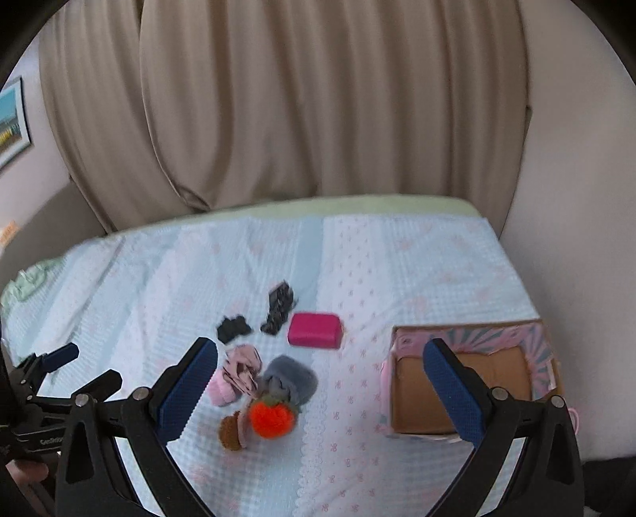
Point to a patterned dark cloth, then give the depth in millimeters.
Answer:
(278,308), 513 millimeters

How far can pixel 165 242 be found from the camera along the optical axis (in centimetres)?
80.7

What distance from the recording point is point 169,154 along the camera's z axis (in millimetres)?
692

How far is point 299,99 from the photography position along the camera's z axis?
65.4cm

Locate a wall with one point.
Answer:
[576, 199]

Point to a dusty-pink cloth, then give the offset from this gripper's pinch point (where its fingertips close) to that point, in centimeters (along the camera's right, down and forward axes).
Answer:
[241, 366], offset (-14.7, 14.9, 29.8)

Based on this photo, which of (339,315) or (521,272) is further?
(521,272)

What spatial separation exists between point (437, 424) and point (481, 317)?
25.2cm

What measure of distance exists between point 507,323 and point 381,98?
0.71 m

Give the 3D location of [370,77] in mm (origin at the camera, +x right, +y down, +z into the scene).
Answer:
(164, -594, 572)

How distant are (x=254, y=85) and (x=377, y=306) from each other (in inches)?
29.06

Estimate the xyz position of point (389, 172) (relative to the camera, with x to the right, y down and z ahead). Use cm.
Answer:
(25.5, -34.3, 79.4)

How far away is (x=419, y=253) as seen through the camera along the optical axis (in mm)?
592

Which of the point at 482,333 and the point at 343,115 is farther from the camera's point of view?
the point at 343,115

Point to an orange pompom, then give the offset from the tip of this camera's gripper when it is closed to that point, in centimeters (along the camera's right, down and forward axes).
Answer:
(272,420), offset (-7.3, 20.6, 20.7)

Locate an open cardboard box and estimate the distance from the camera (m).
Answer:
(505,371), 0.336 m

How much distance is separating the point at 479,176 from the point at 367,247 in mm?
534

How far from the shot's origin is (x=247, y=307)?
554 mm

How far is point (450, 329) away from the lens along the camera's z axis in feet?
1.14

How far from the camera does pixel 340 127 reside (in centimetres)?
70.0

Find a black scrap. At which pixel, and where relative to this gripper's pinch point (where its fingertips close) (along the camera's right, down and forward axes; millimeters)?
[233, 329], offset (-182, 93, 369)

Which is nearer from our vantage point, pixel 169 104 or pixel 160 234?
pixel 169 104

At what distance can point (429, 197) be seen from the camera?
791 millimetres
